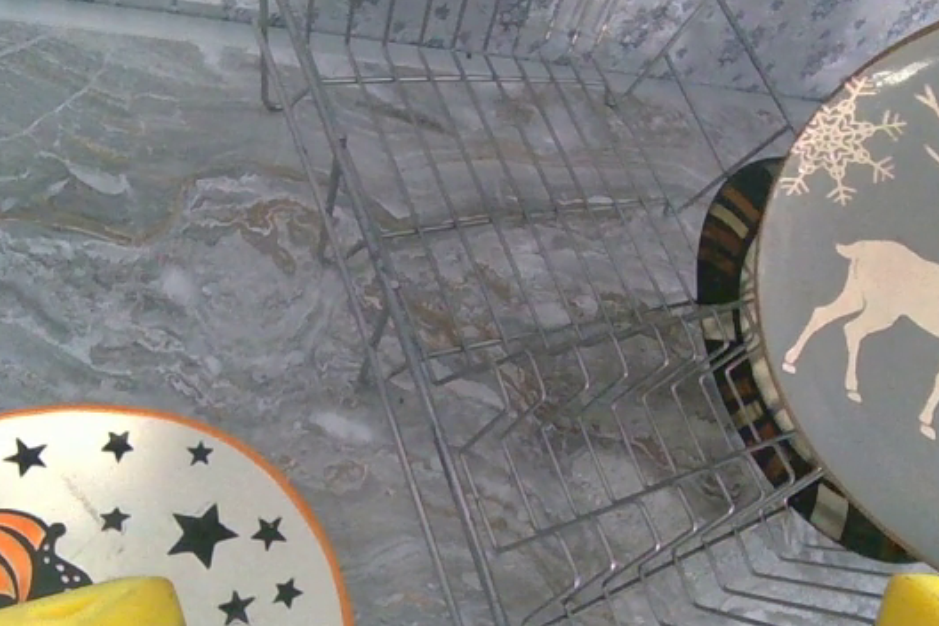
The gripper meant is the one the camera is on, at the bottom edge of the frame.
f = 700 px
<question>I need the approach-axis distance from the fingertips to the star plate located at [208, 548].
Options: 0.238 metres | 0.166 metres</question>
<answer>0.166 metres</answer>
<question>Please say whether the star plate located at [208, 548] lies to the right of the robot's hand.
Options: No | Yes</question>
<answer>No</answer>
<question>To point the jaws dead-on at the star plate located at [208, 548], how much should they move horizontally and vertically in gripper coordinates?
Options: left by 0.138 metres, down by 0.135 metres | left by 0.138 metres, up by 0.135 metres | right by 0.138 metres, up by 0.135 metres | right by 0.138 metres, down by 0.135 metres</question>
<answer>left by 0.138 metres, down by 0.135 metres</answer>
